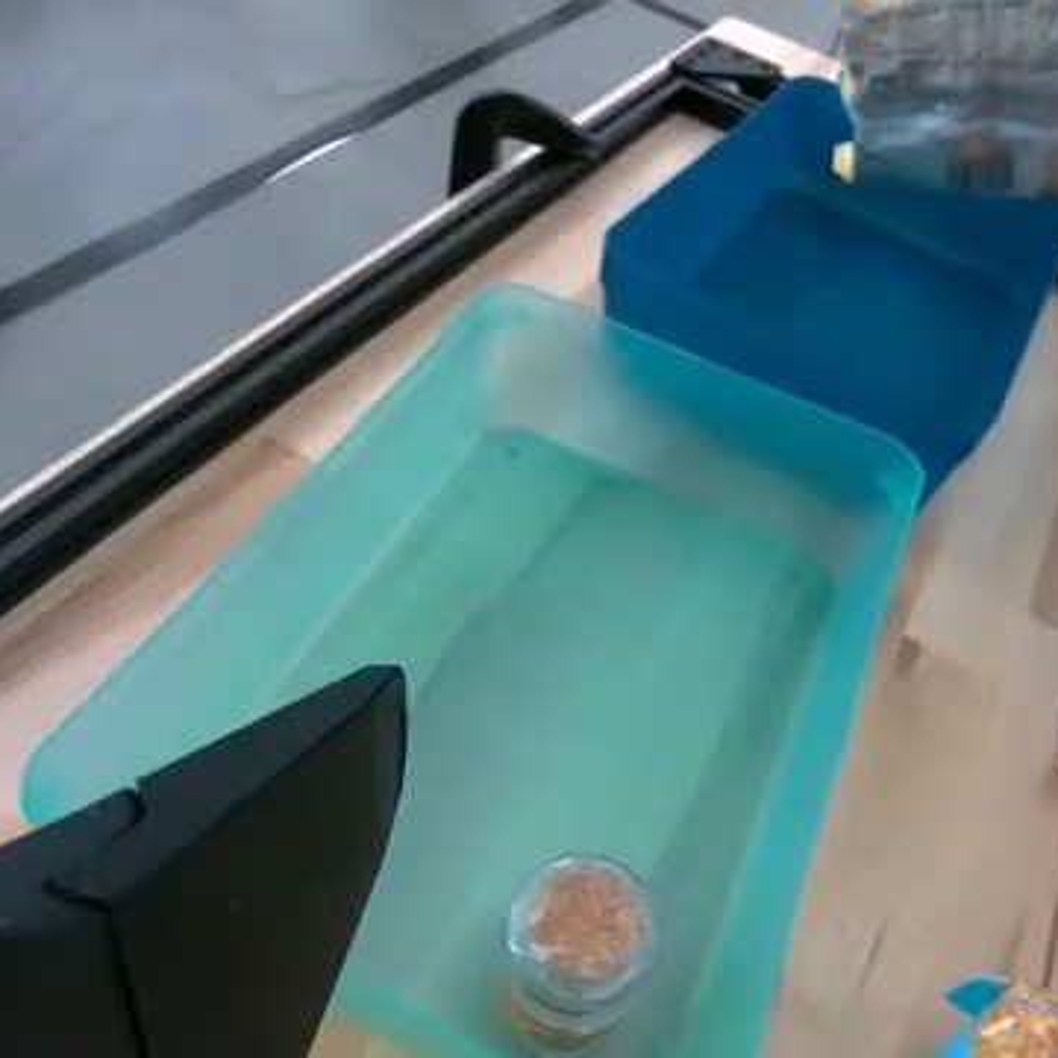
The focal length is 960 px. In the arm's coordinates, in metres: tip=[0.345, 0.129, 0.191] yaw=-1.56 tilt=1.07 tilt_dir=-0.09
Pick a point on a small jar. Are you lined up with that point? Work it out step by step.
Small jar: pixel (574, 927)
Going straight down, the gripper lands: below the picture
Error right in the picture ≈ -0.004 m
Error up in the picture ≈ 0.023 m
Picture right, in the arm's axes = (cos(yaw), sin(yaw)) = (cos(-1.56), sin(-1.56)) = (0.011, -1.000)
Picture up, in the arm's axes = (-sin(yaw), cos(yaw)) = (1.000, 0.011)
Move = error right · picture right + error up · picture up = -0.004 · (0.011, -1.000) + 0.023 · (1.000, 0.011) = (0.023, 0.004) m
Target = tip + move = (0.345, 0.129) + (0.023, 0.004) = (0.368, 0.133) m
Distance to move = √(0.023² + 0.004²) = 0.023 m
Lined up (within 0.02 m)? 0.023 ≥ 0.02, so no
